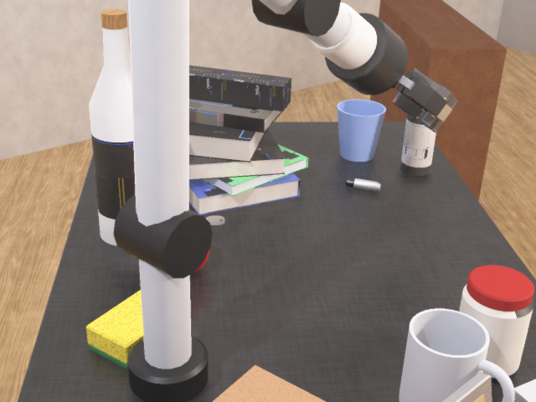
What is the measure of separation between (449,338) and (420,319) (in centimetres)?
4.3

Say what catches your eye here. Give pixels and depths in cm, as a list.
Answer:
- jar [500, 312]: 70.9 cm
- plug [363, 184]: 113.1 cm

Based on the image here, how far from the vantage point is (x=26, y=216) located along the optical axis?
258.9 cm

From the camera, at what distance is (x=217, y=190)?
106.2cm

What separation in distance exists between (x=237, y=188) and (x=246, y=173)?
0.03m

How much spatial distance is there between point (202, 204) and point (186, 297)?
14.81 inches

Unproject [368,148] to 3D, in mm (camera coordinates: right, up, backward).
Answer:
(168, 88, -1223)

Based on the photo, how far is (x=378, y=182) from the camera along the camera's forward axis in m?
1.13

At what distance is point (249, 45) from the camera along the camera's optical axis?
11.711 ft

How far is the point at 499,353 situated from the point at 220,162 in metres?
0.48

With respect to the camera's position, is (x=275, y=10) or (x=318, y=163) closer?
(x=275, y=10)

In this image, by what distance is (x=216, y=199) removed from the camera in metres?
1.06

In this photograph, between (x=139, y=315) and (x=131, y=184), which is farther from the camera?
(x=131, y=184)

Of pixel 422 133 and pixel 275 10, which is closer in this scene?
pixel 275 10

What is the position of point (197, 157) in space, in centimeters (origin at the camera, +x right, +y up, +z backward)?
(-10.3, 6.4, -106.2)

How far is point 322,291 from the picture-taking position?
893 mm

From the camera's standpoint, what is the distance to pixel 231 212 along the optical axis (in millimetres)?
1064

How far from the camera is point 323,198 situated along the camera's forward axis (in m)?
1.11
